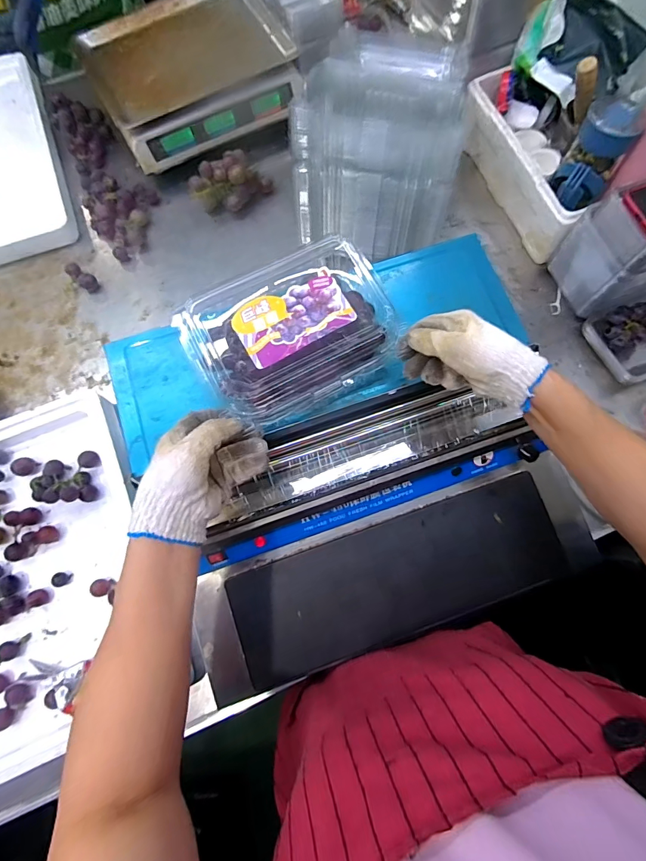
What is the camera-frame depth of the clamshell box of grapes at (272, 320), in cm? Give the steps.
Edges: (204, 376), (384, 291)
Real size across the line of sight ≈ 20.3 cm
Size in the image = √((384 − 204)² + (376 − 291)²) = 199 px
Focal length ≈ 400 px
Depth = focal length × real size ÷ size in the image = 400 × 20.3 ÷ 199 = 40.8 cm
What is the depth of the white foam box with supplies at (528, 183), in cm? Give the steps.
Edges: (471, 81), (560, 243)
Real size across the line of sight ≈ 31.0 cm
Size in the image = √((560 − 471)² + (243 − 81)²) = 185 px
Depth = focal length × real size ÷ size in the image = 400 × 31.0 ÷ 185 = 67.0 cm
